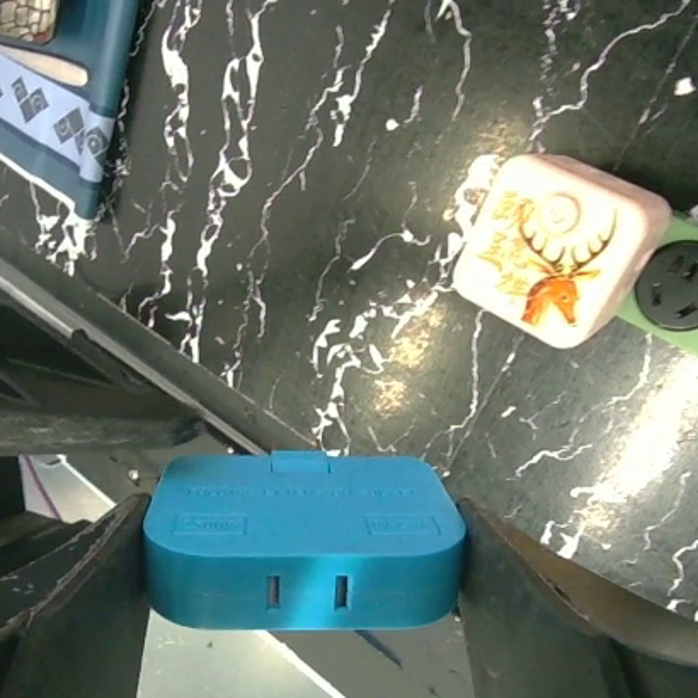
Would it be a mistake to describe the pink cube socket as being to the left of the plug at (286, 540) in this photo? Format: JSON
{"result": "yes"}
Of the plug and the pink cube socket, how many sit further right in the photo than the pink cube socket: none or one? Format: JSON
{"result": "none"}
